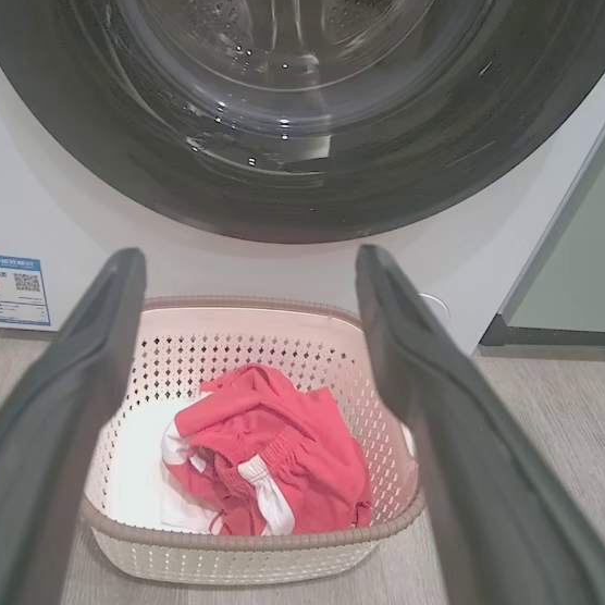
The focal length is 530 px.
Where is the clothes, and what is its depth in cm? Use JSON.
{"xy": [278, 458], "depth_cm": 43.3}
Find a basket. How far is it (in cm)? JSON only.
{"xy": [244, 556], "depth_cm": 40.6}
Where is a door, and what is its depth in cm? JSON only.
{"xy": [309, 27], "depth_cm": 46.1}
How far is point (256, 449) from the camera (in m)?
0.476
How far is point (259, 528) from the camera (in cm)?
44.8
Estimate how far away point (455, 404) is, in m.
0.064
